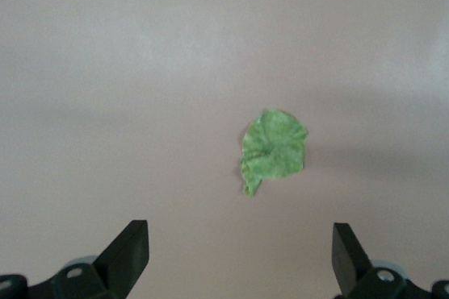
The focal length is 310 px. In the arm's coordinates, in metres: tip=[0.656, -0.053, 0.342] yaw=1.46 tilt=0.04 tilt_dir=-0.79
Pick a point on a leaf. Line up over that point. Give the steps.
Leaf: pixel (273, 143)
Where the gripper would land: (259, 134)
Gap right in the picture ~ 0.022 m
Gap up in the picture ~ -0.014 m
Picture right, in the arm's axes = (cos(yaw), sin(yaw)) = (cos(1.46), sin(1.46)) = (0.111, 0.994)
Picture up, in the arm's axes = (-sin(yaw), cos(yaw)) = (-0.994, 0.111)
Move = gap right * picture right + gap up * picture up = 0.022 * (0.111, 0.994) + (-0.014) * (-0.994, 0.111) = (0.016, 0.020) m
New position = tip + move = (0.656, -0.053) + (0.016, 0.020) = (0.672, -0.033) m
Length of the move = sqrt(0.016**2 + 0.020**2) = 0.026 m
Lined up before moving (within 0.02 m)? 0.026 >= 0.02, so no
